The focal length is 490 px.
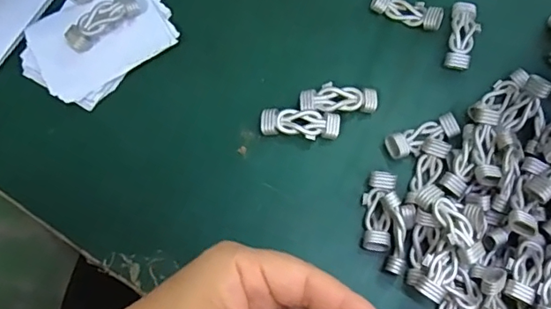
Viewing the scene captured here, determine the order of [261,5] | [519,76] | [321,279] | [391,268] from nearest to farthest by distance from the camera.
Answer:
[321,279], [391,268], [519,76], [261,5]

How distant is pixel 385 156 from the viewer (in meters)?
0.29

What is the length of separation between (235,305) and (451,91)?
0.619 feet

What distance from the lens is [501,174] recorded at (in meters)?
0.26

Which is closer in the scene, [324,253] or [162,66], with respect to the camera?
[324,253]

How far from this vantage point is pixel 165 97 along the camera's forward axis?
308mm

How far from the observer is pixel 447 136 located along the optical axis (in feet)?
0.95

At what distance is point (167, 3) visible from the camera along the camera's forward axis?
0.33 meters

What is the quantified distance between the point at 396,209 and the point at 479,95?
0.10m

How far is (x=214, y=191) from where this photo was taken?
292 mm

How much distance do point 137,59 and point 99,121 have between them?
0.04 meters

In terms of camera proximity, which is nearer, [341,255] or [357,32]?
[341,255]

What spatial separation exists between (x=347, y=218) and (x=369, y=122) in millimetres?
61

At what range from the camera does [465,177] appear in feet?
0.89

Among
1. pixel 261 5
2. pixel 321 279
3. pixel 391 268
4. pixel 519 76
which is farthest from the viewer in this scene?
pixel 261 5

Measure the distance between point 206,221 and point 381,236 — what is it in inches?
3.95

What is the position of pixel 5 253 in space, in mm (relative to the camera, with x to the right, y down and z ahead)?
(-545, 202, 1044)

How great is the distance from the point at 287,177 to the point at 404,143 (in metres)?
0.07

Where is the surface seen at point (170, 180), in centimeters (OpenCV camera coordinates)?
(-6.1, 1.5, 29.6)

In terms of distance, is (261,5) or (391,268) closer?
(391,268)

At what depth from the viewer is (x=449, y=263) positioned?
253mm

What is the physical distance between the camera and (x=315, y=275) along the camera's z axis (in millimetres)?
211

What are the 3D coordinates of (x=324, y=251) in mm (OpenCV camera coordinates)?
(28, 56, 280)
